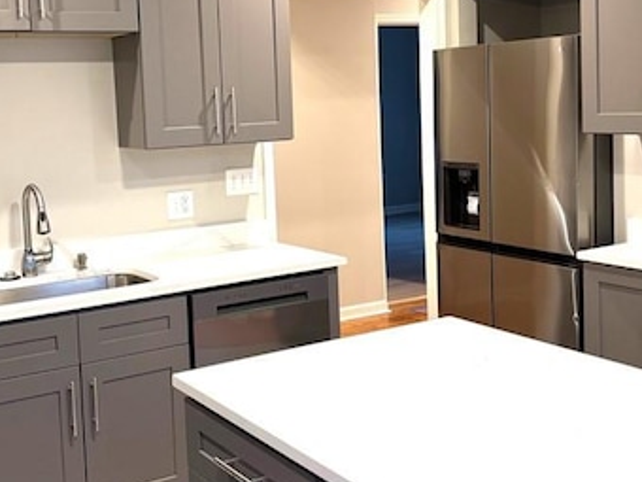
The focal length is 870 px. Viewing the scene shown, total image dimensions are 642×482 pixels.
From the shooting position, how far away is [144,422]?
3.18 m

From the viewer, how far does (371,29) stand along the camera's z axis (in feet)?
18.9

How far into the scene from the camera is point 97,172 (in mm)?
3595

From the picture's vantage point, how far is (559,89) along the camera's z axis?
3.65 metres

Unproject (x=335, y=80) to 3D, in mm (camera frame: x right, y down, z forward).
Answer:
(92, -1056, 5688)

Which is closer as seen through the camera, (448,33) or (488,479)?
(488,479)

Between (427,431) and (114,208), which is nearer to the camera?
(427,431)

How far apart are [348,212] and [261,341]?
2507mm

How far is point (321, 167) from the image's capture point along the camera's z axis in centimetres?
567

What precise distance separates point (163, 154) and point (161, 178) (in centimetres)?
11

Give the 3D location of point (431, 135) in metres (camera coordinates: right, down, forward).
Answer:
(0.56, -0.54, 4.48)

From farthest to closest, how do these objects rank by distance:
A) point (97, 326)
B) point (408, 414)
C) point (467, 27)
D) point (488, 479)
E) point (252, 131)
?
point (467, 27), point (252, 131), point (97, 326), point (408, 414), point (488, 479)

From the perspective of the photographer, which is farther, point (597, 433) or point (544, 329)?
point (544, 329)

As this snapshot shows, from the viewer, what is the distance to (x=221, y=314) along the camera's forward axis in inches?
130

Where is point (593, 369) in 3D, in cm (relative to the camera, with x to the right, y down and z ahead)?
(60, 28, 201)

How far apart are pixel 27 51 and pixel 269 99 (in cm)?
100

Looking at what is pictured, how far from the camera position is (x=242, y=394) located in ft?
6.20

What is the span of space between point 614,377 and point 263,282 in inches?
66.1

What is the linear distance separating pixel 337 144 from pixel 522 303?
7.09ft

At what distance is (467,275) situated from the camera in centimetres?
424

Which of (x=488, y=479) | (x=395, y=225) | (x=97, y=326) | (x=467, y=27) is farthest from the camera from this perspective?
(x=395, y=225)

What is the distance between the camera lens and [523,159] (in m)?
3.85

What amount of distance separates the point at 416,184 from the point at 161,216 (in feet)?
25.0
